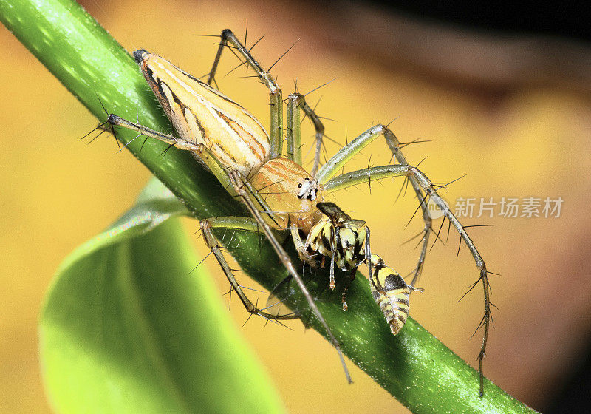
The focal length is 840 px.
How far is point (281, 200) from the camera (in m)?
0.03
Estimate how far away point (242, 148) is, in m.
0.03
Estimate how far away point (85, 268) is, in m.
0.03
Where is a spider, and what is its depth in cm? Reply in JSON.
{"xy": [289, 182], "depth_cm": 3.0}
